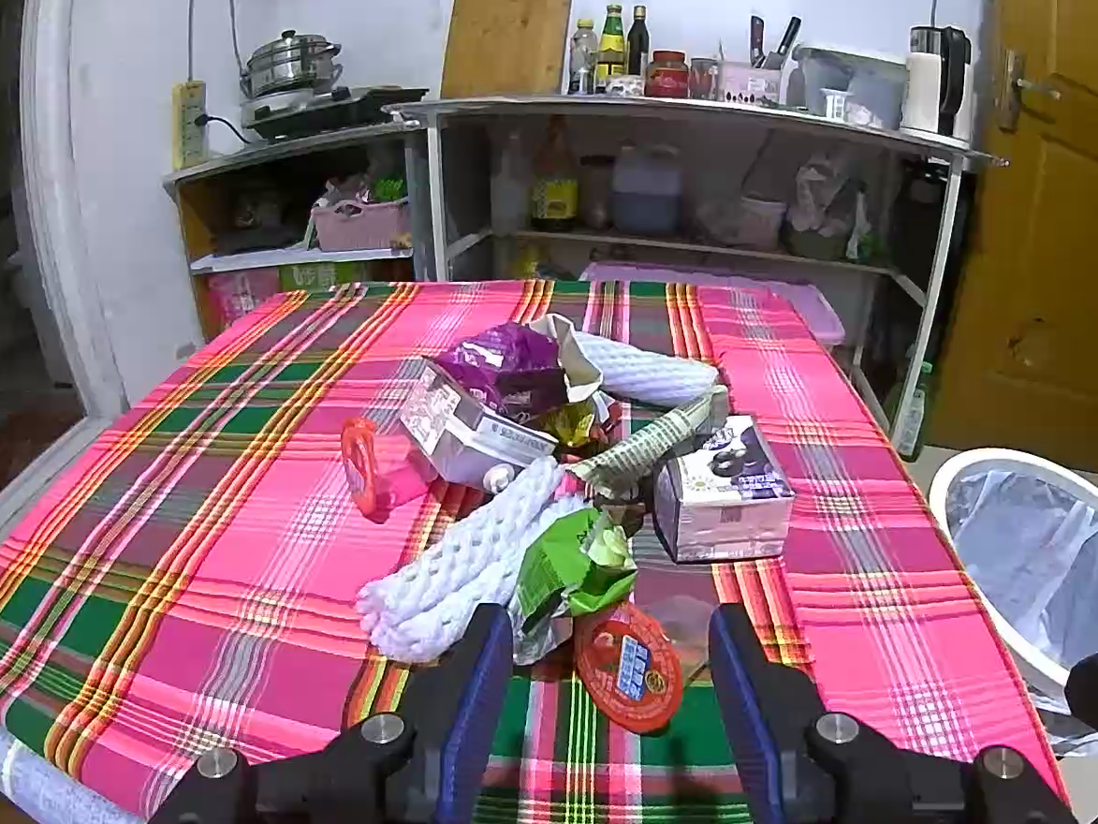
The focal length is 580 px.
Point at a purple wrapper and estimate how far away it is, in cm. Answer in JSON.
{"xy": [509, 368], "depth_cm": 25.2}
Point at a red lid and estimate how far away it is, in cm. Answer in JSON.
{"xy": [623, 655], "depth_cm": 18.0}
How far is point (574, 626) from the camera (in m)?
0.184
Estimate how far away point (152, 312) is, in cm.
103.0
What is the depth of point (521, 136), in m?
1.181
